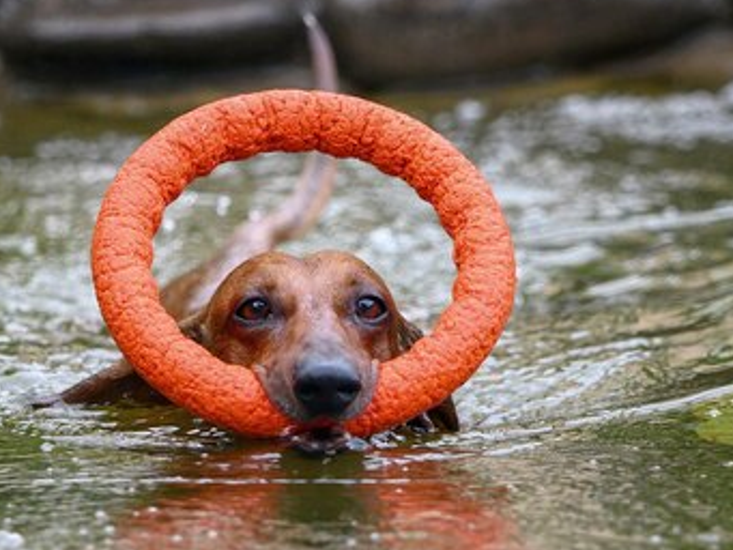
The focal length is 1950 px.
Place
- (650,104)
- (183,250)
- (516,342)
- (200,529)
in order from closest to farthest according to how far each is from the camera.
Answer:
(200,529)
(516,342)
(183,250)
(650,104)

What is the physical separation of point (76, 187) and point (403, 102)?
6.65ft

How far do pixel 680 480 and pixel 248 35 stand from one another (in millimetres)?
5521

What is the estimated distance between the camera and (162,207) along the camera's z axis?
3.94m

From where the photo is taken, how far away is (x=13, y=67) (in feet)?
28.6

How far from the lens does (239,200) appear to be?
6803mm

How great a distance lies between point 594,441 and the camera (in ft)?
12.0

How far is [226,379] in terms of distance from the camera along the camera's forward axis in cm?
366

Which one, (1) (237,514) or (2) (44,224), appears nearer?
(1) (237,514)

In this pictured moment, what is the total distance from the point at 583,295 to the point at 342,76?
3.60 metres

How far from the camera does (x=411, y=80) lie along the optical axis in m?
8.67

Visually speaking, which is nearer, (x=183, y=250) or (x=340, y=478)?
(x=340, y=478)

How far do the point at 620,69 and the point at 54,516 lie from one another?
20.0ft

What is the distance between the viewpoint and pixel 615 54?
28.8ft

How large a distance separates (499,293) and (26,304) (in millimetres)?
1959

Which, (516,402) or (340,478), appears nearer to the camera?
(340,478)

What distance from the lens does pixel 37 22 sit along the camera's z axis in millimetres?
8531

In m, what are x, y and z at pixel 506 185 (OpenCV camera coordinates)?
(0.49, -0.31, 6.83)

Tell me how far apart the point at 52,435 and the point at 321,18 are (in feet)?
16.5

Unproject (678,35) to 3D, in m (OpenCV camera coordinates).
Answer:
(1.40, -1.08, 8.83)

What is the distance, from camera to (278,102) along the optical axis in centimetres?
399

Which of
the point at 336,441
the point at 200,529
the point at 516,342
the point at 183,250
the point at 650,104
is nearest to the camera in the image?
the point at 200,529

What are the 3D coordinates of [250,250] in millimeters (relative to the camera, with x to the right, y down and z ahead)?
(-307, -65, 5136)
